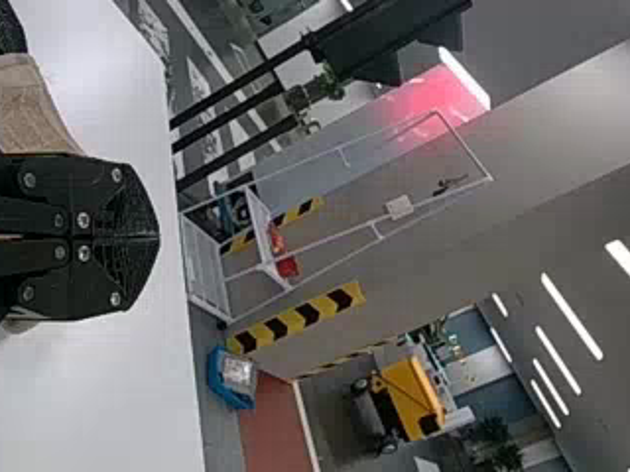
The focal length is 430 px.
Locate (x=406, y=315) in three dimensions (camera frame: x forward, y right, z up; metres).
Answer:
(2.538, 0.537, -0.470)

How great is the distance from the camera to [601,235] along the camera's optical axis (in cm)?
242.2

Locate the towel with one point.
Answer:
(10,97)

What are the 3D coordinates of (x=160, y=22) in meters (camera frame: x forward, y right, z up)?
(3.922, -1.447, 2.000)

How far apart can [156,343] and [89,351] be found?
9.1 centimetres

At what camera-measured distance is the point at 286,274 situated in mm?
2164

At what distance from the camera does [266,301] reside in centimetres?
229.0

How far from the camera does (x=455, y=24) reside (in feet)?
6.858

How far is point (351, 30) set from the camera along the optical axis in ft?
6.671

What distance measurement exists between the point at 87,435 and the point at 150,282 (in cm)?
19.0

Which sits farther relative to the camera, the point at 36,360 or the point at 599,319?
the point at 599,319

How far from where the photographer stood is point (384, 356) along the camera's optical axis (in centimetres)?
604.0

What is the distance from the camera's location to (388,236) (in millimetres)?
2100

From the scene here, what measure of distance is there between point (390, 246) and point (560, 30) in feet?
7.385

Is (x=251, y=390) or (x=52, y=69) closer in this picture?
(x=52, y=69)

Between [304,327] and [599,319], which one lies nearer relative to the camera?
[304,327]

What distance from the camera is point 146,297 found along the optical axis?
45.7 cm

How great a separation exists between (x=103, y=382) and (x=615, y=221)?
2.683 meters
